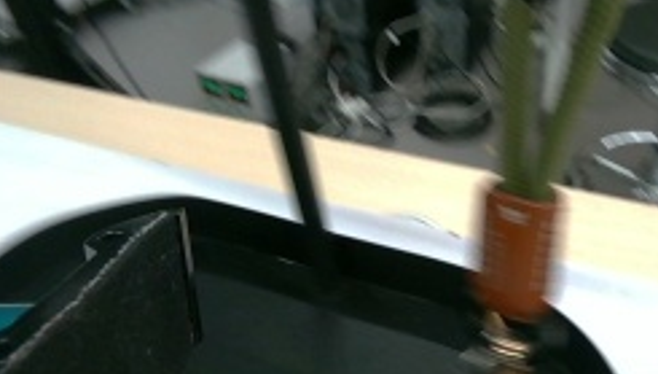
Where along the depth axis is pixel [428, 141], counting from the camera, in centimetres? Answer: roughly 152.7 cm
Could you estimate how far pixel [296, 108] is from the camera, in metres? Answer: roughly 0.211 m
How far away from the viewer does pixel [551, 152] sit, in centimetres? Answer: roughly 13.3 cm
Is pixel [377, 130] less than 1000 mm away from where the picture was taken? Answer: nope
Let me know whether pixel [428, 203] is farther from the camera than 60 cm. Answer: nope
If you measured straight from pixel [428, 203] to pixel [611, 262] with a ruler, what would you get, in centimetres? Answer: roughly 11.4 cm
